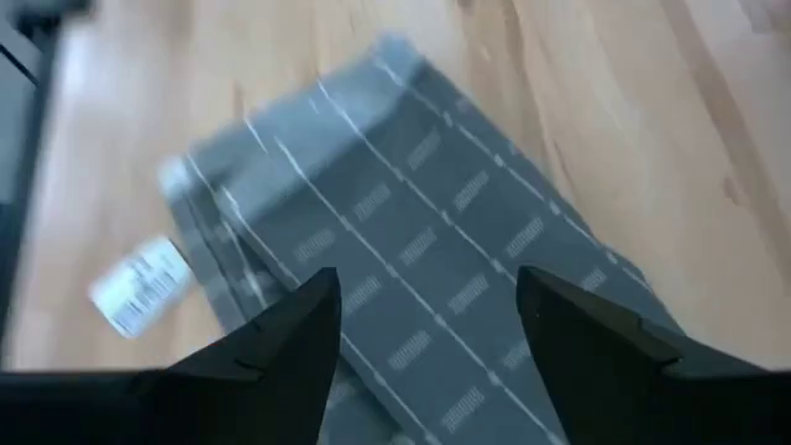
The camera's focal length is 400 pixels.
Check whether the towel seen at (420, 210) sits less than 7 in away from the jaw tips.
Yes
